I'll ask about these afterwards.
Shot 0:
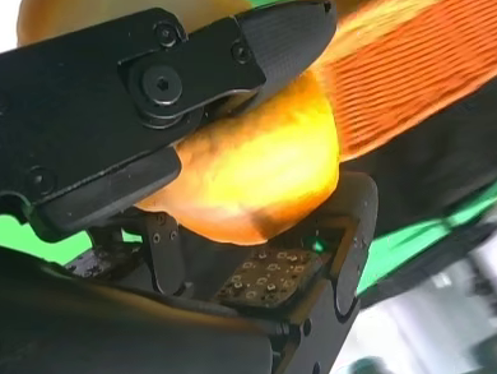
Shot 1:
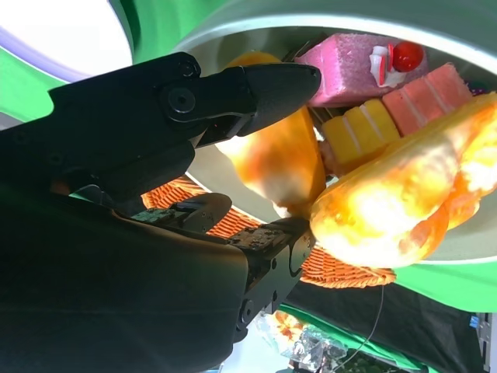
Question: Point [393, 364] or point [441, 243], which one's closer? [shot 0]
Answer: point [441, 243]

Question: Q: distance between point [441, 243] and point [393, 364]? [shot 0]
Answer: 27.1 inches

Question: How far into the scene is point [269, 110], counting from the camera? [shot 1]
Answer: 3.8 inches

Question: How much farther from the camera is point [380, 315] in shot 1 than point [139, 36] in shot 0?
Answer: 31.1 inches

